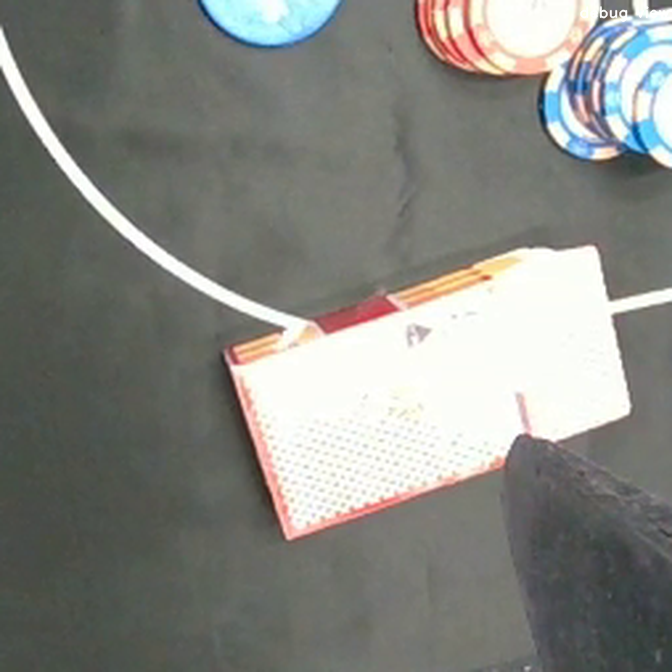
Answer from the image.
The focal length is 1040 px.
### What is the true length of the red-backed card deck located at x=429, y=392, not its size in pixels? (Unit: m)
0.127 m

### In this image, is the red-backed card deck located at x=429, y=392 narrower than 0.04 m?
No

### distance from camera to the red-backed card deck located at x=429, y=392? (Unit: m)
0.343 m

